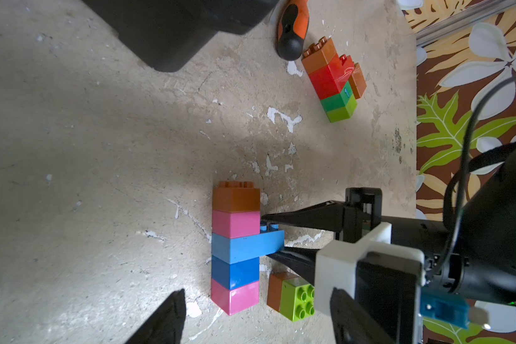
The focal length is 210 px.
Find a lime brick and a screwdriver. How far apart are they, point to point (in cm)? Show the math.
Lime brick: pixel (296, 300), depth ≈ 21.2 cm
Screwdriver: pixel (291, 28), depth ≈ 22.8 cm
Gap in the image plane ≈ 26.7 cm
Depth gap = 22.8 - 21.2 = 1.6 cm
Distance = √(gap in the image plane² + depth gap²) = √(26.7² + 1.6²) = 26.7 cm
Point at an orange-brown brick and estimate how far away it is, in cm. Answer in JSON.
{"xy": [275, 289], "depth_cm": 23.2}
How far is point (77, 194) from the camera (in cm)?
13.4
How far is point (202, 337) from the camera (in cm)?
18.7
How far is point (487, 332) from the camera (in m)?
0.522
